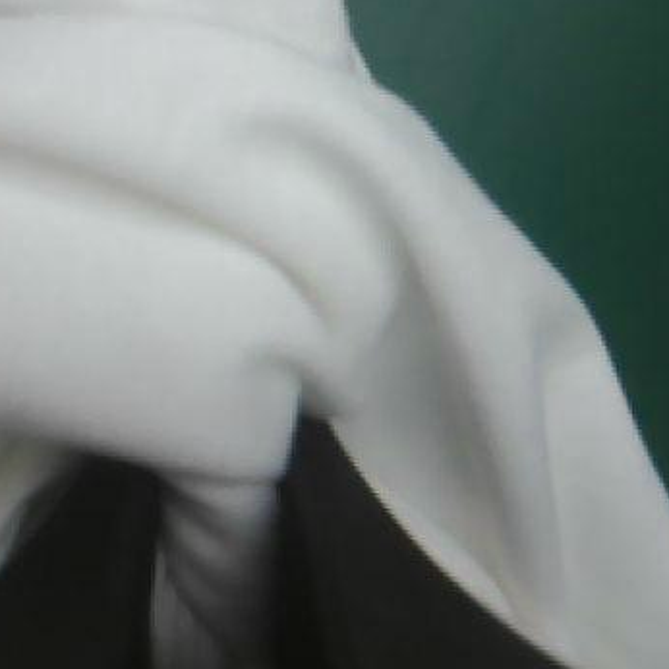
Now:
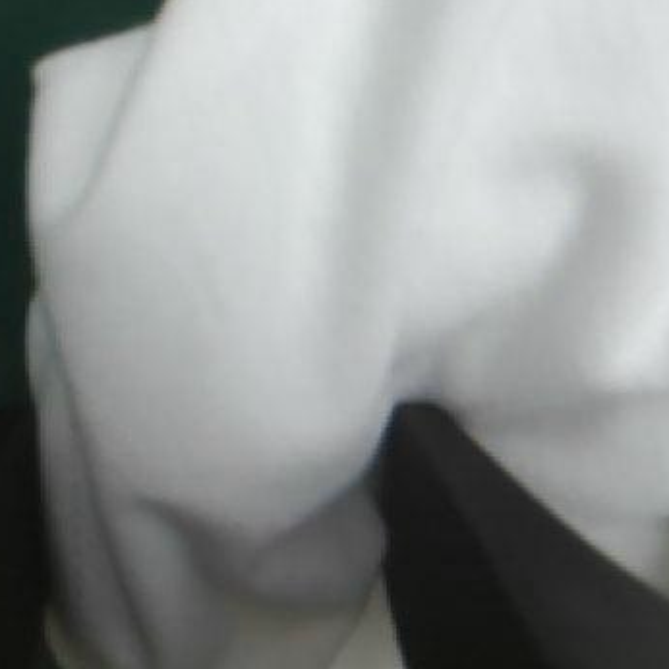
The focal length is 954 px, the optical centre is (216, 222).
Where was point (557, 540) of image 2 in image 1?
on the gripper
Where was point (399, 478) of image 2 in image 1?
on the gripper
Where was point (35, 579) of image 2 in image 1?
on the gripper
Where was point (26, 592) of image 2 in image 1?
on the gripper
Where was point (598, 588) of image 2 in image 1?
on the gripper
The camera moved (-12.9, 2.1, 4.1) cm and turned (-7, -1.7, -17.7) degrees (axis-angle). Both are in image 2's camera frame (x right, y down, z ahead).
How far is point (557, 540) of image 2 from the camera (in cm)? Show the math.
In image 1: it moves with the camera, so can't triangulate
Depth by eye ≈ 8.5 cm
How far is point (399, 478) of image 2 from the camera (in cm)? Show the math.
In image 1: it moves with the camera, so can't triangulate
Depth by eye ≈ 10.9 cm
